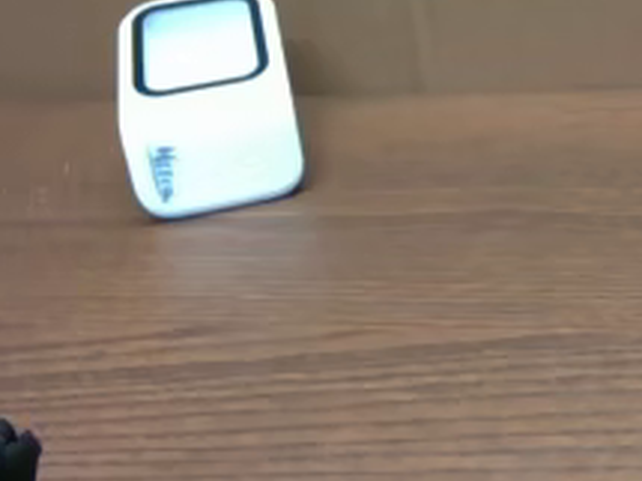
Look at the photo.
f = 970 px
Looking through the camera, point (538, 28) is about 60.4 centimetres away.
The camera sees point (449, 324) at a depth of 43.0 centimetres.
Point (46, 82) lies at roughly 76.1 centimetres from the camera.
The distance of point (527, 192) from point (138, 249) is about 20.4 centimetres.
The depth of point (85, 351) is 46.9 centimetres.
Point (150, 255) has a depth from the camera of 53.2 centimetres.
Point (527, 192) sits 51.3 centimetres from the camera.
